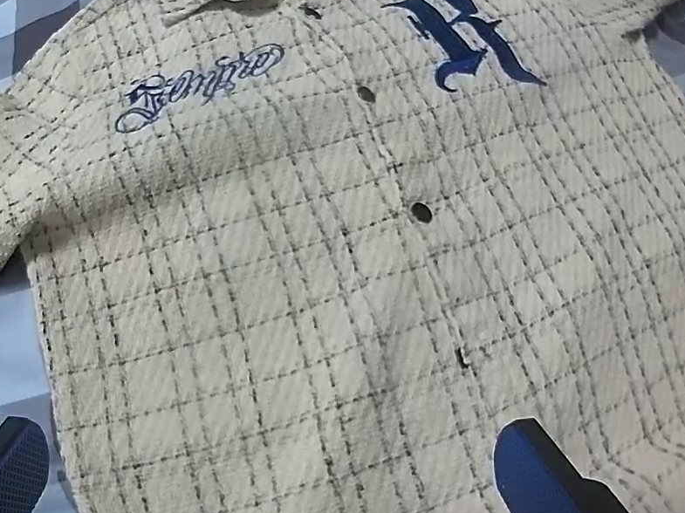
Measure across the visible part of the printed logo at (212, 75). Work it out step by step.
Actual span ~ 14.1 cm
Opposite edges: (125, 110), (283, 48)
Apparent span = sqrt((283 - 125)**2 + (110 - 48)**2) = 170 px
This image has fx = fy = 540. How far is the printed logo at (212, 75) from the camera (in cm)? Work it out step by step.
Distance = focal length * actual span / apparent span = 540 * 14.1 / 170 = 44.8 cm
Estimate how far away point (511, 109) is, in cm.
39.0
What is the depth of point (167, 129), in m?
0.40
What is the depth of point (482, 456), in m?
0.29
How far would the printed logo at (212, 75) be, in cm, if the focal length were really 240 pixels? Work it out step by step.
Distance = focal length * actual span / apparent span = 240 * 14.1 / 170 = 19.9 cm
